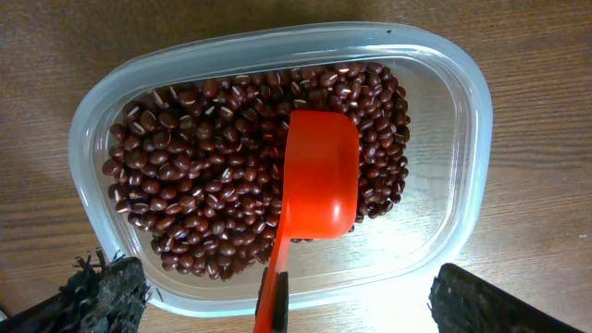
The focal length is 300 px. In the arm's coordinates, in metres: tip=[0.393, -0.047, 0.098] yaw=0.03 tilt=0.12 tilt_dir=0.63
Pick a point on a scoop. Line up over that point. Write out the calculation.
Scoop: pixel (321, 169)
Where the gripper would land: (286, 225)
Error right in the picture ≈ 0.015 m
Error up in the picture ≈ 0.023 m
Picture right, in the arm's axes = (cos(yaw), sin(yaw)) = (cos(0.03), sin(0.03)) = (1.000, 0.030)
Picture up, in the arm's axes = (-sin(yaw), cos(yaw)) = (-0.030, 1.000)
Move = error right × picture right + error up × picture up = 0.015 × (1.000, 0.030) + 0.023 × (-0.030, 1.000) = (0.014, 0.023) m
Goal = tip + move = (0.393, -0.047) + (0.014, 0.023) = (0.407, -0.024) m
Distance to move = √(0.014² + 0.023²) = 0.027 m
Lined up to begin with (within 0.02 m)? 0.027 ≥ 0.02, so no
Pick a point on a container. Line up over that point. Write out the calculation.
Container: pixel (389, 255)
Where the gripper would land: (286, 225)
Error right in the picture ≈ 0.085 m
Error up in the picture ≈ -0.080 m
Picture right, in the arm's axes = (cos(yaw), sin(yaw)) = (cos(0.03), sin(0.03)) = (1.000, 0.030)
Picture up, in the arm's axes = (-sin(yaw), cos(yaw)) = (-0.030, 1.000)
Move = error right × picture right + error up × picture up = 0.085 × (1.000, 0.030) + (-0.080) × (-0.030, 1.000) = (0.087, -0.077) m
Goal = tip + move = (0.393, -0.047) + (0.087, -0.077) = (0.480, -0.124) m
Distance to move = √(0.087² + (-0.077)²) = 0.116 m
Lined up to begin with (within 0.02 m)? 0.116 ≥ 0.02, so no
